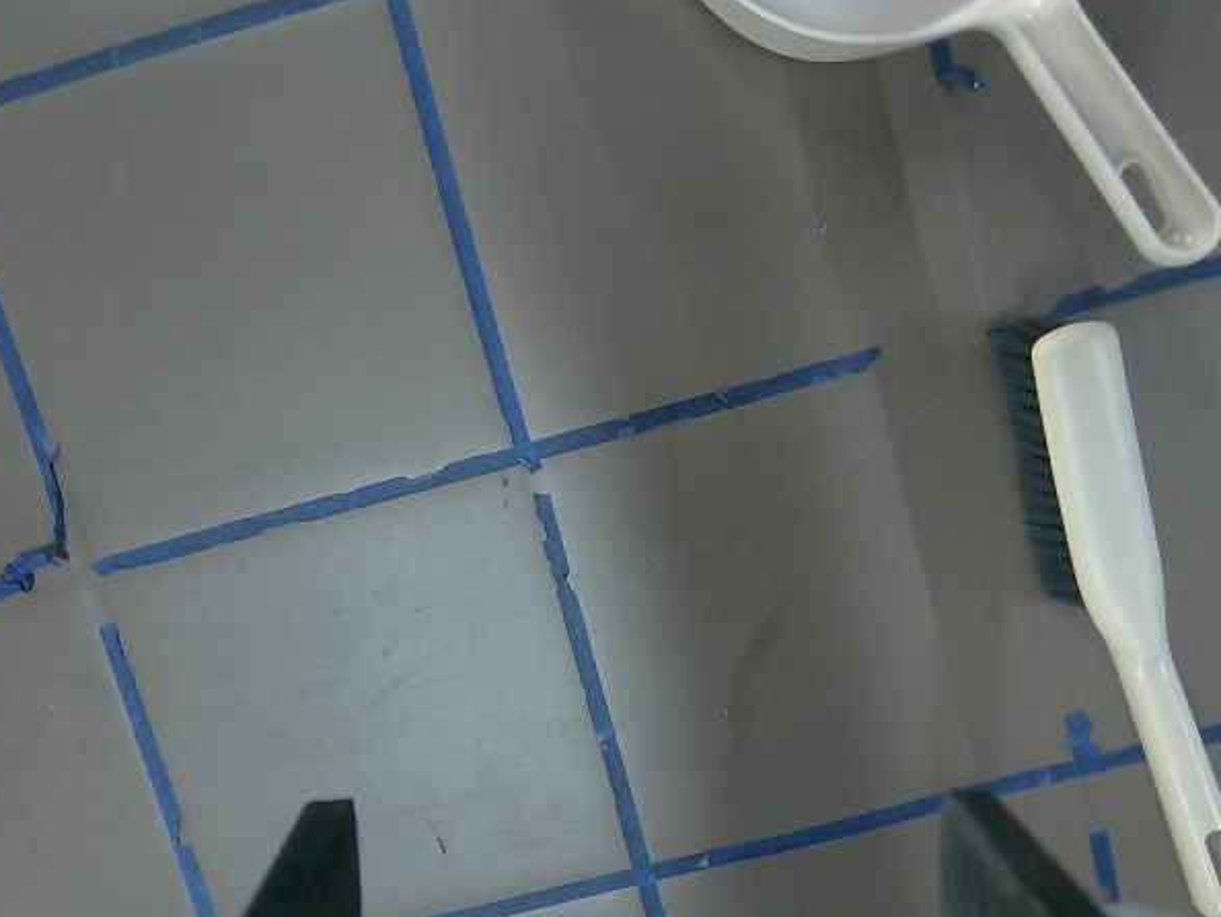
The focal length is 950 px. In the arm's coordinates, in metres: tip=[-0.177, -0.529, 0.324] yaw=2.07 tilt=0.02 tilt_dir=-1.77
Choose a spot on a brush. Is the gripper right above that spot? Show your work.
Brush: pixel (1063, 373)
Going straight down, the gripper lands at: (610, 527)
Error right in the image ≈ 0.200 m
Error up in the image ≈ 0.073 m
Image right, in the arm's axes = (cos(yaw), sin(yaw)) = (cos(2.07), sin(2.07)) = (-0.479, 0.878)
Image up, in the arm's axes = (-sin(yaw), cos(yaw)) = (-0.878, -0.479)
Move = error right × image right + error up × image up = 0.200 × (-0.479, 0.878) + 0.073 × (-0.878, -0.479) = (-0.160, 0.141) m
Goal = tip + move = (-0.177, -0.529) + (-0.160, 0.141) = (-0.337, -0.388) m
Distance to move = √((-0.160)² + 0.141²) = 0.213 m
Lined up (within 0.02 m)? 0.213 ≥ 0.02, so no
